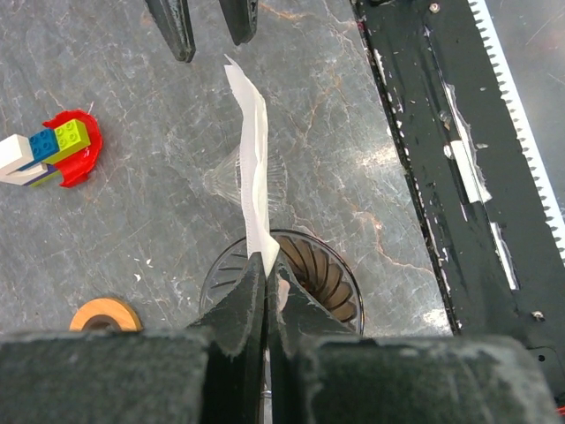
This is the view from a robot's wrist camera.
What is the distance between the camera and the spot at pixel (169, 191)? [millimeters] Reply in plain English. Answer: The spot at pixel (169, 191) is at a depth of 489 millimeters.
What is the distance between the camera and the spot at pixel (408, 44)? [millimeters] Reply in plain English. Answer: The spot at pixel (408, 44) is at a depth of 444 millimeters.
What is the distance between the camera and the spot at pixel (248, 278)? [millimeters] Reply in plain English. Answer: The spot at pixel (248, 278) is at a depth of 114 millimeters.
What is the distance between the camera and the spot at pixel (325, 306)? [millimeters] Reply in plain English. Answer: The spot at pixel (325, 306) is at a depth of 276 millimeters.
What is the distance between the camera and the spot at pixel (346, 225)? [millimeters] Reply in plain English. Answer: The spot at pixel (346, 225) is at a depth of 440 millimeters.
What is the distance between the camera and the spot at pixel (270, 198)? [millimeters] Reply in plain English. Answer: The spot at pixel (270, 198) is at a depth of 460 millimeters.
